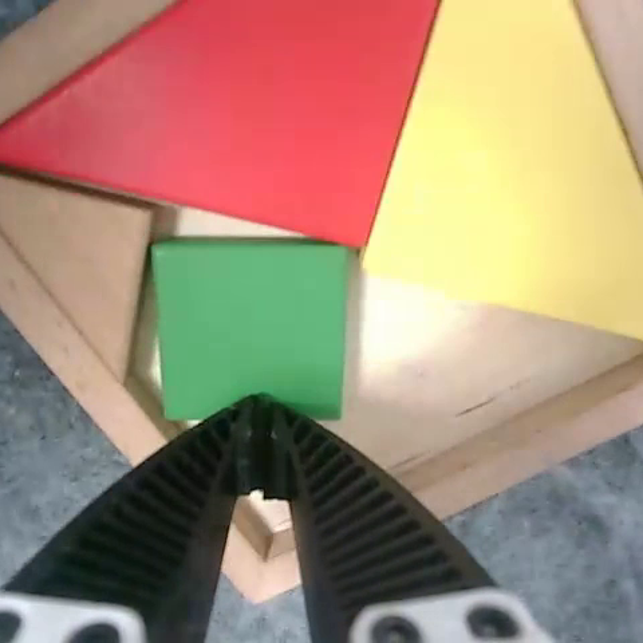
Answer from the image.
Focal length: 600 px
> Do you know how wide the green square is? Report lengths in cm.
roughly 3.5 cm
